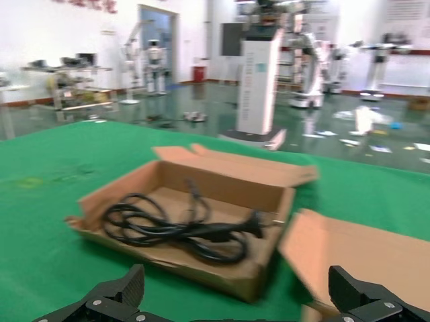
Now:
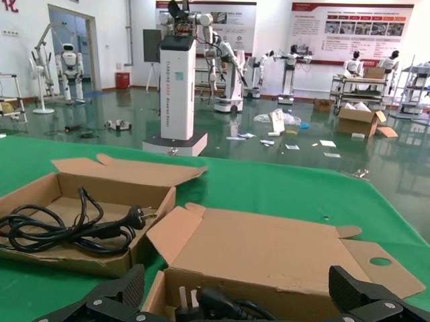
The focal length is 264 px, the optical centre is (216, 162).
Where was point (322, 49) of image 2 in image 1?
[424, 37]
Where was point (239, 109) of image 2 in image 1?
[318, 104]
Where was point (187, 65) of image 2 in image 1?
[270, 56]
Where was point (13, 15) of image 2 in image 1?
[111, 16]
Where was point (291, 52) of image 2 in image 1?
[383, 42]
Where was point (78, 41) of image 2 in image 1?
[162, 37]
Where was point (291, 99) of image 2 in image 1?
[379, 95]
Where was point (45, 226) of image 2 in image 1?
[153, 219]
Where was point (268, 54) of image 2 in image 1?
[353, 45]
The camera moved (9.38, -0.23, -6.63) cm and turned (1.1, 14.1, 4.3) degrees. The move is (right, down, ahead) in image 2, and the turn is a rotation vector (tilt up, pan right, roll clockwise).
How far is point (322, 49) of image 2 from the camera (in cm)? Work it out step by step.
Same point in image 1: (424, 37)
Lens distortion: small
Without the rotation = (424, 37) rotated by (-1.1, -14.1, -4.3) degrees = (325, 49)
Parallax in x = 325 − 322 = 3 px, too small to triangulate
Estimated depth ≈ 639.6 cm
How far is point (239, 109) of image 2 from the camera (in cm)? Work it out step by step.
Same point in image 1: (318, 104)
Lens distortion: small
Without the rotation = (318, 104) rotated by (-1.1, -14.1, -4.3) degrees = (244, 108)
Parallax in x = 244 − 239 = 5 px, too small to triangulate
Estimated depth ≈ 587.2 cm
